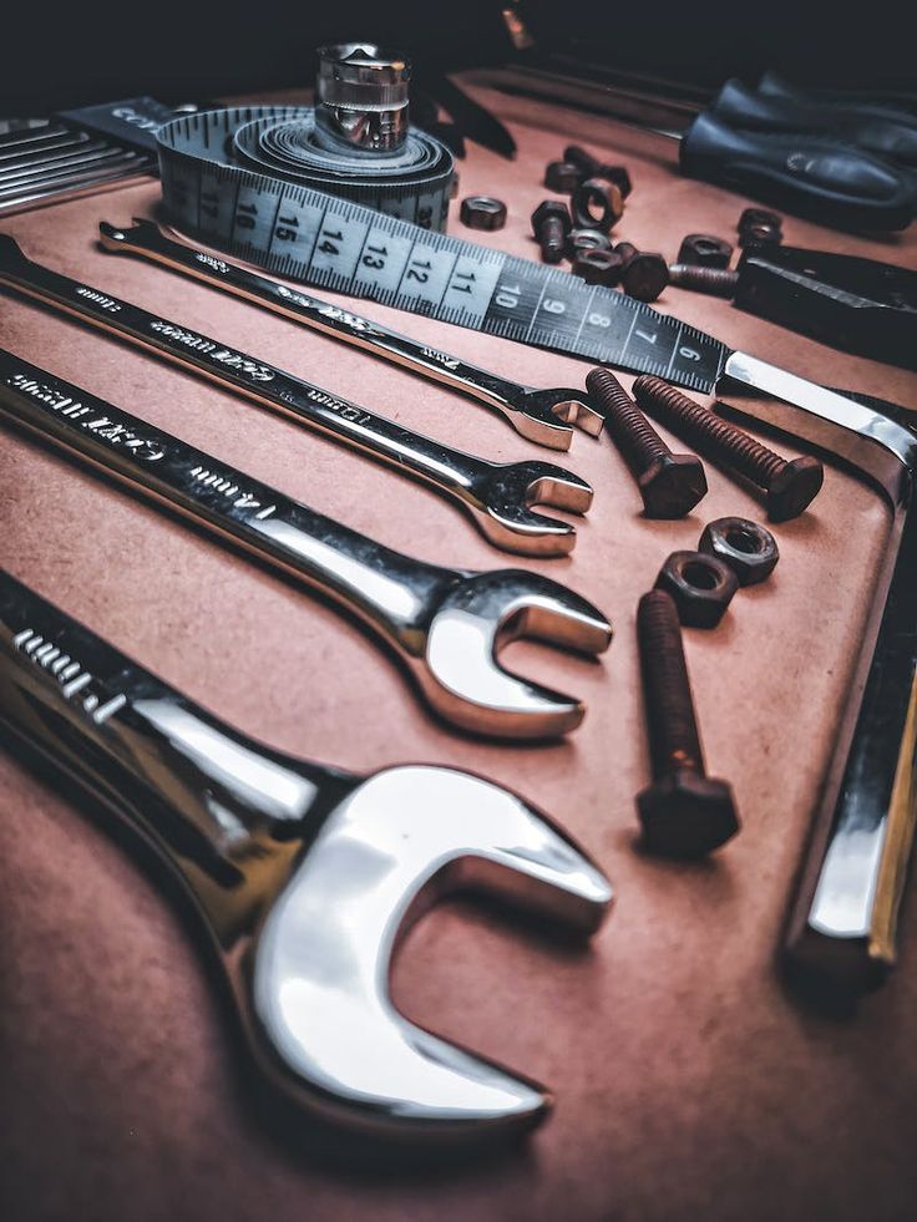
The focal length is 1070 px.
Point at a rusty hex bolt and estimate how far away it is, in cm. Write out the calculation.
Position in the image: (677, 746)
Edge pixels: (652, 592), (694, 856)
Span in pixels = sqrt((694 - 652)**2 + (856 - 592)**2) = 267 px
Real span ~ 2.9 cm
Distance from the camera = focal length * real span / span in pixels = 1070 * 2.9 / 267 = 11.6 cm
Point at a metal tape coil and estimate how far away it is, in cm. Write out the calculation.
Position in the image: (314, 161)
Edge pixels: (160, 131), (449, 188)
Span in pixels = sqrt((449 - 160)**2 + (188 - 131)**2) = 295 px
Real span ~ 5.8 cm
Distance from the camera = focal length * real span / span in pixels = 1070 * 5.8 / 295 = 21.0 cm
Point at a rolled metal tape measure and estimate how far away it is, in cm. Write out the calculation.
Position in the image: (396, 246)
Edge pixels: (157, 141), (715, 375)
Span in pixels = sqrt((715 - 157)**2 + (375 - 141)**2) = 605 px
Real span ~ 11.1 cm
Distance from the camera = focal length * real span / span in pixels = 1070 * 11.1 / 605 = 19.6 cm
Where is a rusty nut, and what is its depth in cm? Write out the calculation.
Position in the image: (698, 587)
Edge pixels: (670, 556), (723, 615)
Span in pixels = sqrt((723 - 670)**2 + (615 - 556)**2) = 79 px
Real span ~ 1.0 cm
Distance from the camera = focal length * real span / span in pixels = 1070 * 1.0 / 79 = 13.5 cm
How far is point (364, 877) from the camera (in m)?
0.106
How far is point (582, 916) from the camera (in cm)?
10.8
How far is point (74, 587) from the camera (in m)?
0.132
